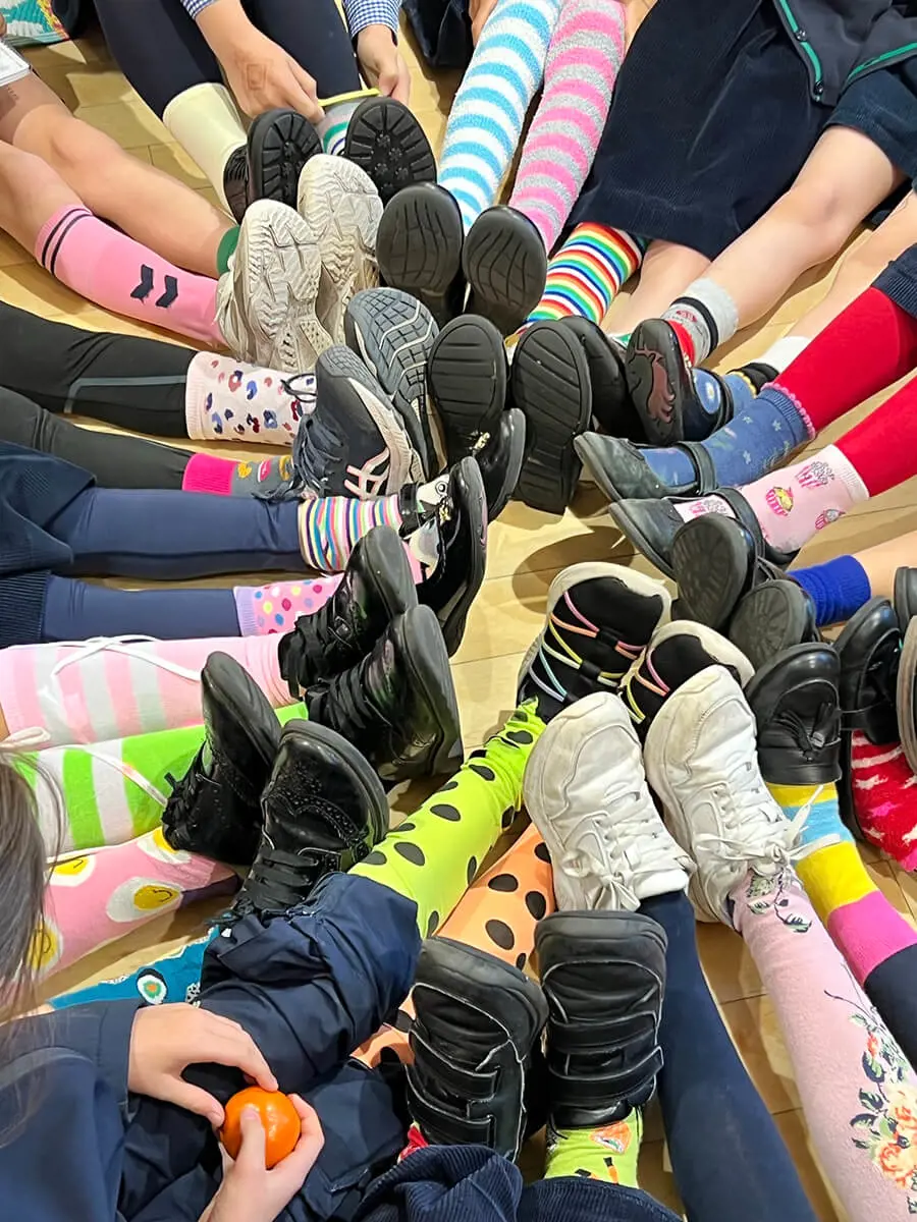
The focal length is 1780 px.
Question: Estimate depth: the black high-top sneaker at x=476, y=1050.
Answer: 1.42 m

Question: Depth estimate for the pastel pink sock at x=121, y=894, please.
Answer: 1.58 m

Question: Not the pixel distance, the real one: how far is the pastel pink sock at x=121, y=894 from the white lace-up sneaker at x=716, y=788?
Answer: 0.54 m

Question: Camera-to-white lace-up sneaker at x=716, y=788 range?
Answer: 1.63 m

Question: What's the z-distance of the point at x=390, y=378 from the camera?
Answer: 1.88 m

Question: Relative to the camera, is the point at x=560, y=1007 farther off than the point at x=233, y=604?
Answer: nope

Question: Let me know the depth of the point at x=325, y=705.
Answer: 1.66 m

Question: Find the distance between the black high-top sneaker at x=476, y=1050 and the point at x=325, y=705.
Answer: 0.38 m

